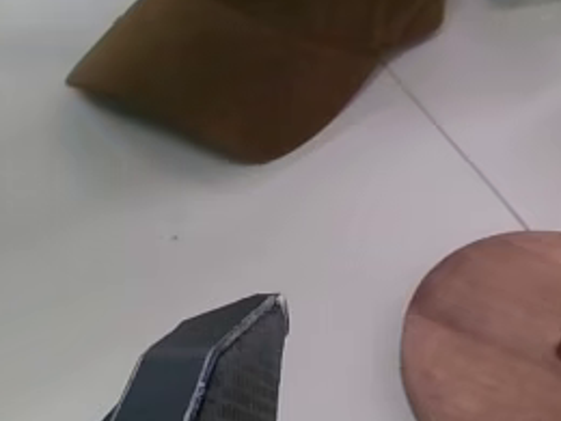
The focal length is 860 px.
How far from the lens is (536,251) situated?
1.169 feet

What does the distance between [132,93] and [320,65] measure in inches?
3.67

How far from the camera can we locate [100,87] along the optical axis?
423 millimetres

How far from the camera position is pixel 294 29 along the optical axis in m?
0.44

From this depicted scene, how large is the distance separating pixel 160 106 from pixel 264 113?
0.160ft

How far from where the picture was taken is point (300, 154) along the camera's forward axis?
0.41 meters

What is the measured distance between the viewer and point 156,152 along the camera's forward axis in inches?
16.10

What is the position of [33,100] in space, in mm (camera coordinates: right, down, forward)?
(-117, -52, 427)

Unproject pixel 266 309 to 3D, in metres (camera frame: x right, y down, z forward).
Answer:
(-0.001, 0.011, 0.095)

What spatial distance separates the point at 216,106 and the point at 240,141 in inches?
0.83

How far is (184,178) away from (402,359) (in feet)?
0.46

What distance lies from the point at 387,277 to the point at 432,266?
0.87 inches

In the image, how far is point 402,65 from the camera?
1.544 feet

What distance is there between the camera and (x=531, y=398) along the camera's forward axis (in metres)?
0.30

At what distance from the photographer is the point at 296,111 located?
0.42 metres

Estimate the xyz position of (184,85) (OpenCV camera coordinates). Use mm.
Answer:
(-45, -59, 420)

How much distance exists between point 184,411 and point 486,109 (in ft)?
1.31

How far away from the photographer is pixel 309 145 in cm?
41.9
